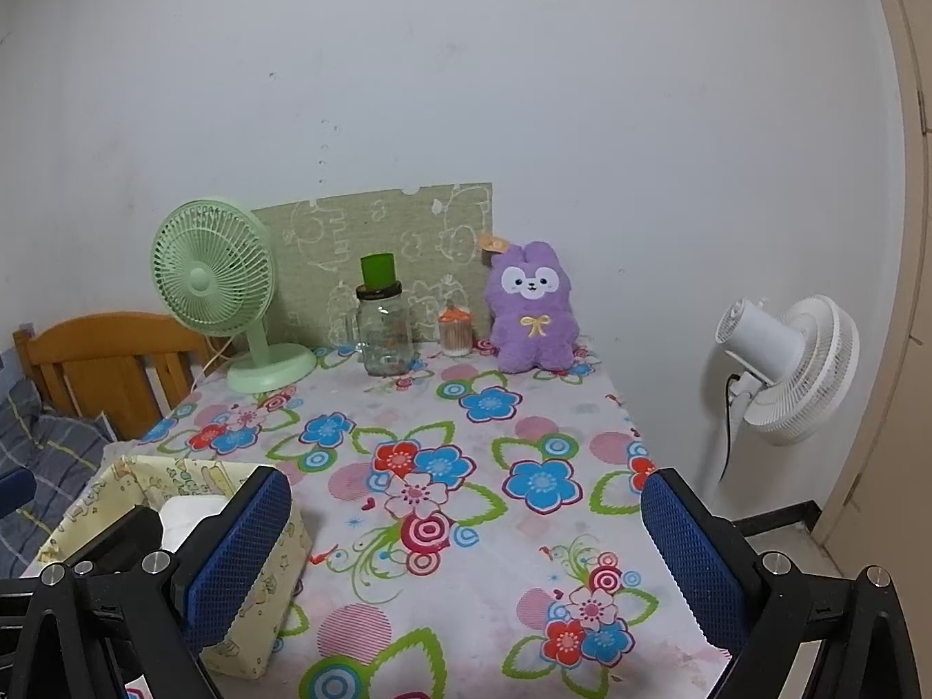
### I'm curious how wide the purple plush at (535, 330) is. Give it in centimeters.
Maybe 12.2 cm.

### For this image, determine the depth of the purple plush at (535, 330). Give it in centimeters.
I'd say 62.9 cm.

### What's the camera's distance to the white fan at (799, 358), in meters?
0.560 m.

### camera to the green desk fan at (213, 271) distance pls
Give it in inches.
Estimated at 20.4 in.

